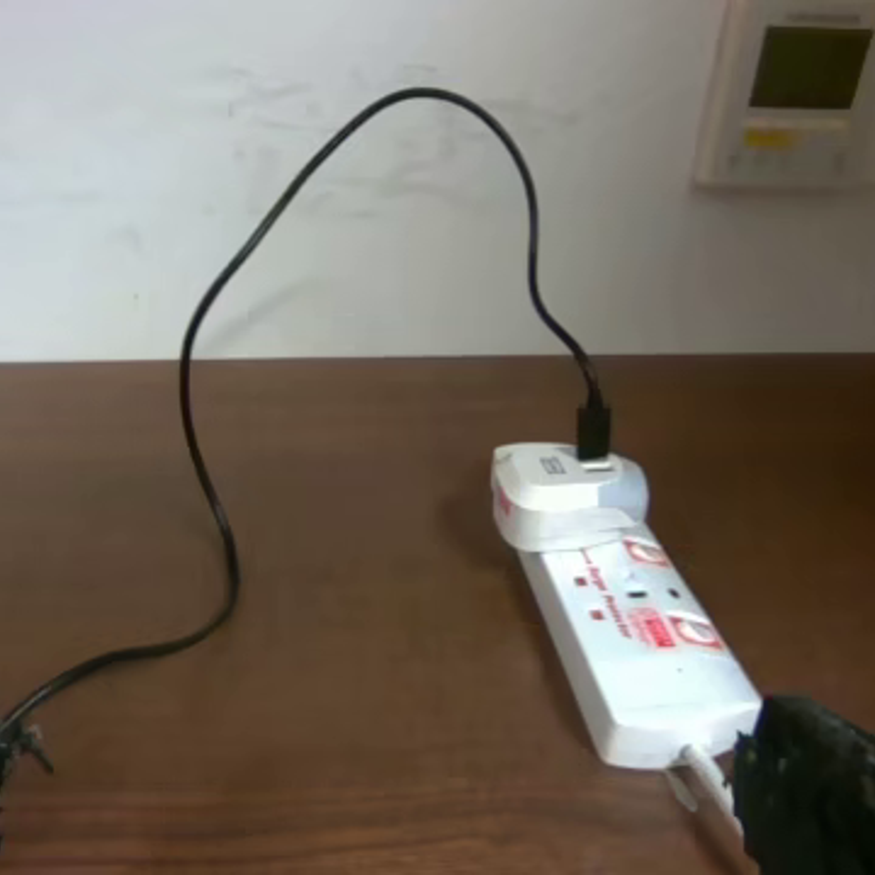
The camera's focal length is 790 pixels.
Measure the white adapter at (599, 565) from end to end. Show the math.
Actual span ≈ 15.0 cm
Endpoints: (539, 445), (690, 748)
Apparent span = √((690 − 539)² + (748 − 445)²) = 339 px
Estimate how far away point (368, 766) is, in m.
0.29
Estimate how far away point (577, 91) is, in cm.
55.9
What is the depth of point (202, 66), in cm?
52.3
